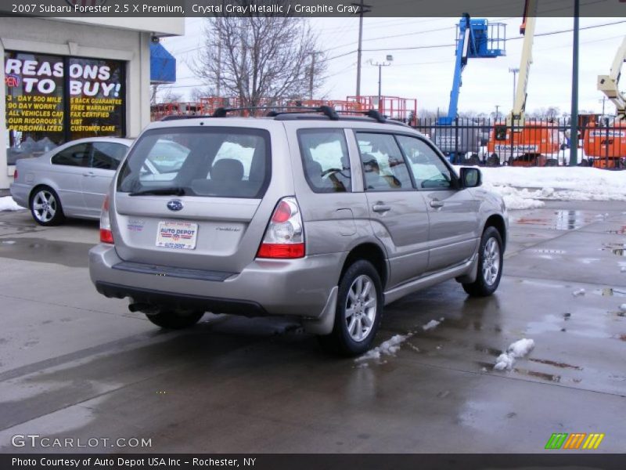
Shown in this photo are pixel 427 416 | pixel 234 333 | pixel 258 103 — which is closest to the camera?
pixel 427 416

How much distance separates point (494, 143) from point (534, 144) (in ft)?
4.95

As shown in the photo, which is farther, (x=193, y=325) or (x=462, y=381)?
(x=193, y=325)

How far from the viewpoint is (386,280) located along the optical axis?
245 inches

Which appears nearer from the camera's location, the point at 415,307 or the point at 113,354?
the point at 113,354

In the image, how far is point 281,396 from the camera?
16.7 ft

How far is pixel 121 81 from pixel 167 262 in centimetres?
1570

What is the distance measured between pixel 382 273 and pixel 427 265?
0.77 m

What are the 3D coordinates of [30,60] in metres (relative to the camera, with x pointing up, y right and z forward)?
(4.07, -6.61, 17.91)

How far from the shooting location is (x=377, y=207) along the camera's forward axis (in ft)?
19.7

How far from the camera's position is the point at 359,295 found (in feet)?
19.3

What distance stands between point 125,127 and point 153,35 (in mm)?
2602

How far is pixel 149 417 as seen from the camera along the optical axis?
4660 millimetres

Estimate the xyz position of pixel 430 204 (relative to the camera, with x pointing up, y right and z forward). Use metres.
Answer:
(0.27, 1.05, 6.81)

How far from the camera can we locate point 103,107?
19.7 m

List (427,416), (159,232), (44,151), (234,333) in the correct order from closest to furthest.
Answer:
(427,416) < (159,232) < (234,333) < (44,151)

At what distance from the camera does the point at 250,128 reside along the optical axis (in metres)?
5.55

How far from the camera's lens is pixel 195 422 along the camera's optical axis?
15.1 feet

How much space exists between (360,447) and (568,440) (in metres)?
1.21

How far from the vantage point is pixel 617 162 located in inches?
1150

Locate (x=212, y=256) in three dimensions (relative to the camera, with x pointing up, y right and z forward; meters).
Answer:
(-0.15, -0.70, 5.30)

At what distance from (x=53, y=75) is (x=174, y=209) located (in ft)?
47.3

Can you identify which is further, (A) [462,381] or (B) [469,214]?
(B) [469,214]
